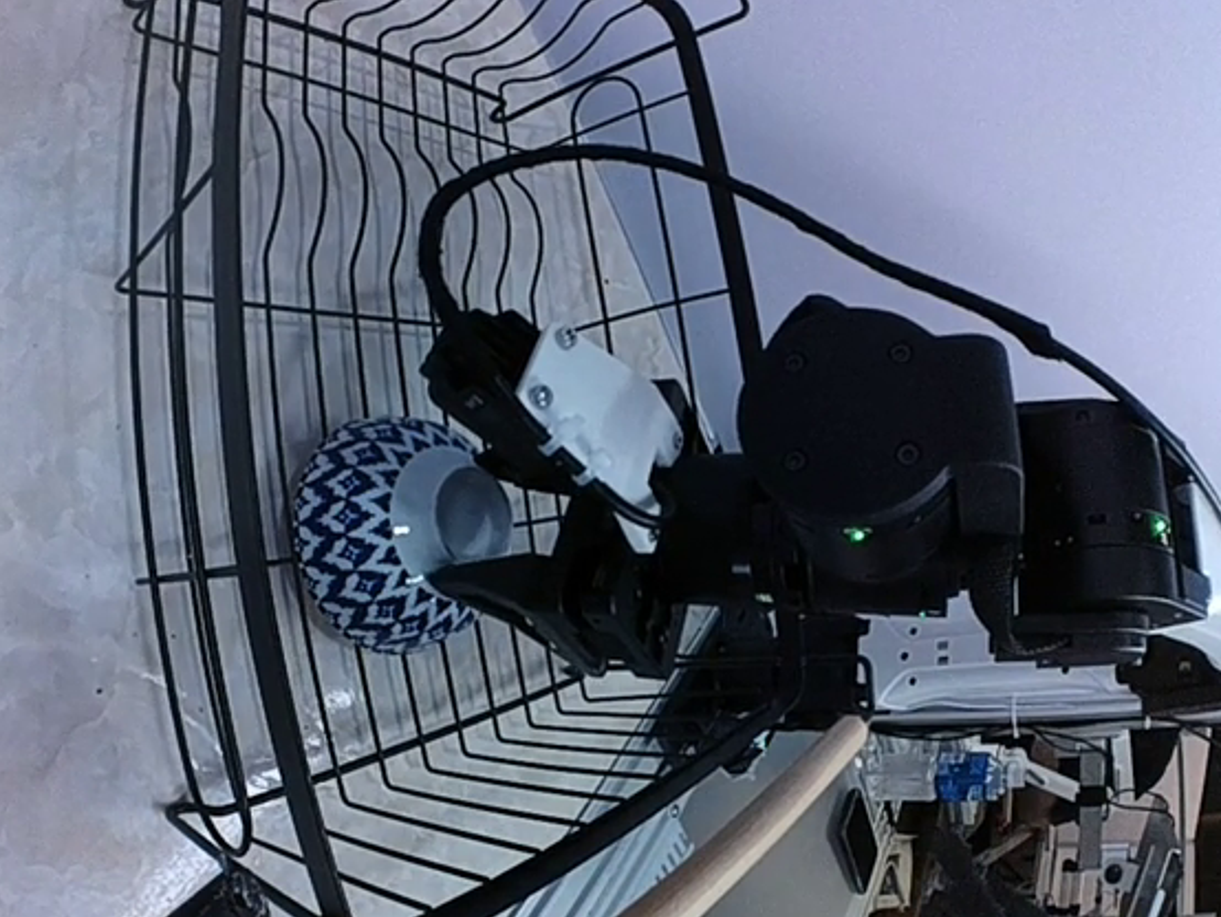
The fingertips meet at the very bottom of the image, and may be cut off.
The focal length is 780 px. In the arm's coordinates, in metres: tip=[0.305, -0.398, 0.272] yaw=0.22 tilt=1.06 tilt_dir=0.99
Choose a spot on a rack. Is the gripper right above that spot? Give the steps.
Rack: at (402, 799)
Spot straight below the gripper: (71, 744)
Offset right in the image: about 0.175 m
Offset up in the image: about -0.032 m
Image right, in the arm's axes = (cos(yaw), sin(yaw)) = (cos(0.22), sin(0.22)) = (0.976, 0.218)
Image up, in the arm's axes = (-sin(yaw), cos(yaw)) = (-0.218, 0.976)
Move = offset right * image right + offset up * image up = 0.175 * (0.976, 0.218) + (-0.032) * (-0.218, 0.976) = (0.178, 0.007) m
Target = tip + move = (0.305, -0.398) + (0.178, 0.007) = (0.483, -0.391) m
Distance to move = sqrt(0.178^2 + 0.007^2) = 0.178 m
Lined up (within 0.02 m)? 0.178 >= 0.02, so no
